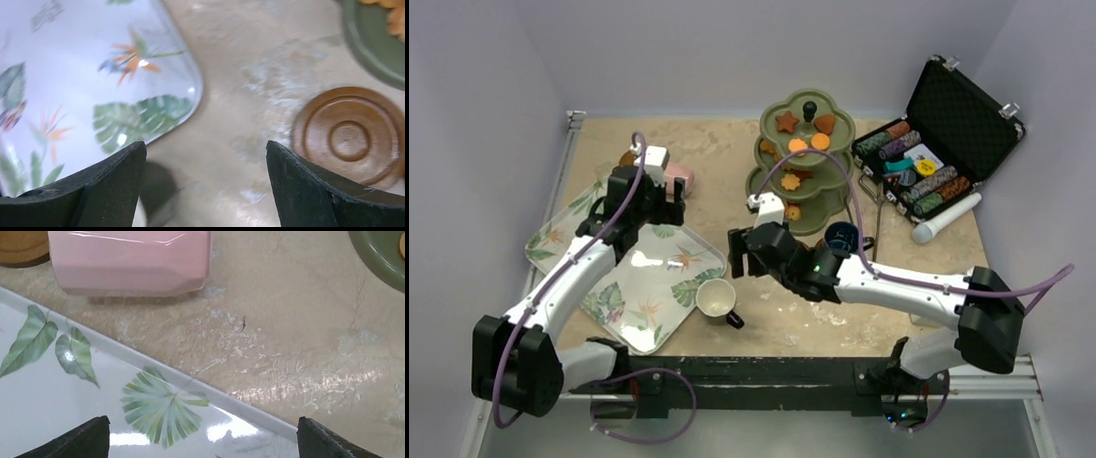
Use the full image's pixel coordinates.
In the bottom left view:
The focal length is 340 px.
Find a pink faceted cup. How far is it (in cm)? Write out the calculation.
Pixel: (130, 240)
Edges: (48, 236), (210, 250)
Apparent span = √((210 − 48)² + (250 − 236)²) = 163 px
Physical span ≈ 11.2 cm
Depth = focal length × physical span / apparent span = 340 × 11.2 / 163 = 23.4 cm
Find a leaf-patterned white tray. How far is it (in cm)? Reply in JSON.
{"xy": [49, 409], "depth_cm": 28.2}
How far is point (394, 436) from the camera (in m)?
0.299
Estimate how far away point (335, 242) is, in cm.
32.2
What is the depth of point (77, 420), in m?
0.282
